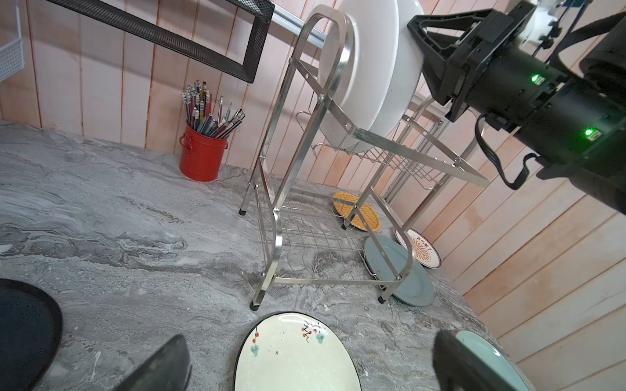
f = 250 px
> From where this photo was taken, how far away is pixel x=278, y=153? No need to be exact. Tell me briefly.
Pixel x=278, y=153 is at a depth of 79 centimetres.
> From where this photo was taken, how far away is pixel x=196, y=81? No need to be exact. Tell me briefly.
Pixel x=196, y=81 is at a depth of 54 centimetres.
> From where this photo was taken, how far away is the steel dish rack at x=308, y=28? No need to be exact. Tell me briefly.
The steel dish rack at x=308, y=28 is at a depth of 39 centimetres.
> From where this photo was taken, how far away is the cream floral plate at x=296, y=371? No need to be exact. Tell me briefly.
The cream floral plate at x=296, y=371 is at a depth of 37 centimetres.
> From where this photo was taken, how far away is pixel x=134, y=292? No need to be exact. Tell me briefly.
Pixel x=134, y=292 is at a depth of 36 centimetres.
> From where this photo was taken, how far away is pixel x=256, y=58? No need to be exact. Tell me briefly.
Pixel x=256, y=58 is at a depth of 48 centimetres.
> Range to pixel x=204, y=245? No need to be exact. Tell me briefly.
From where the picture was taken, pixel x=204, y=245 is about 47 centimetres away.
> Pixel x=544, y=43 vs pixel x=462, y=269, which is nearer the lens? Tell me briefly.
Between pixel x=462, y=269 and pixel x=544, y=43, the nearer to the camera turns out to be pixel x=544, y=43.
